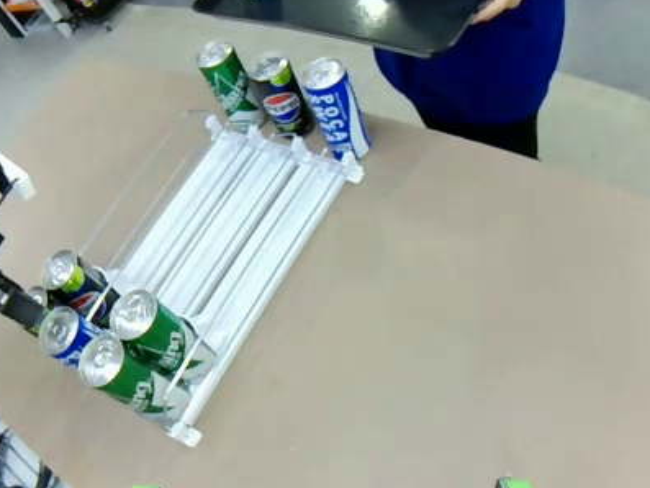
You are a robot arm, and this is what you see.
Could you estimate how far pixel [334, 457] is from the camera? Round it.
23 in

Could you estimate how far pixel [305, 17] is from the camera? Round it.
24 in

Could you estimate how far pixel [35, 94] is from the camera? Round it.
100 in

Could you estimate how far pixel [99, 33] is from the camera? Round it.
103 in

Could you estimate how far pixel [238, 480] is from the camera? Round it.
24 in

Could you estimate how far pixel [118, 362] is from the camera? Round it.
20 in

